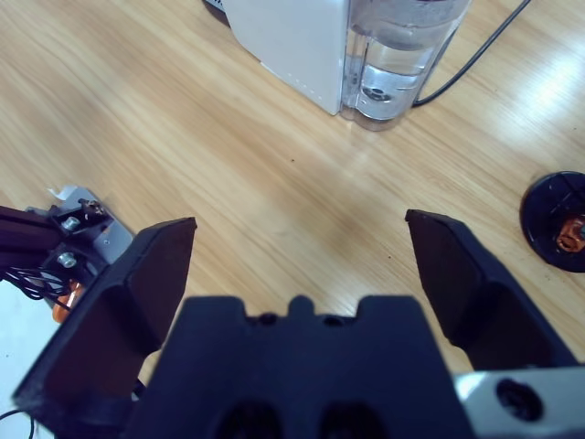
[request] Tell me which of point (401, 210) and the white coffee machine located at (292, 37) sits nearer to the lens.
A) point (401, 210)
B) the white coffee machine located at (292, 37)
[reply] B) the white coffee machine located at (292, 37)
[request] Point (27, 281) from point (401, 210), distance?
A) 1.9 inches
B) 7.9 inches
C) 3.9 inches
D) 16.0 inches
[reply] D) 16.0 inches
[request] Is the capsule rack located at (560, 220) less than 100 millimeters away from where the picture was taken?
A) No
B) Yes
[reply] A) No
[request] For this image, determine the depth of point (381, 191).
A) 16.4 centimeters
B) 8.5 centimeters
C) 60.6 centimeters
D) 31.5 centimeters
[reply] D) 31.5 centimeters
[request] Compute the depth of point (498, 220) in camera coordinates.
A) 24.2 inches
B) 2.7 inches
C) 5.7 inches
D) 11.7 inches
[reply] D) 11.7 inches
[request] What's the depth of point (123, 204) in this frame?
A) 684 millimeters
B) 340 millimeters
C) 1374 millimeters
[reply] B) 340 millimeters
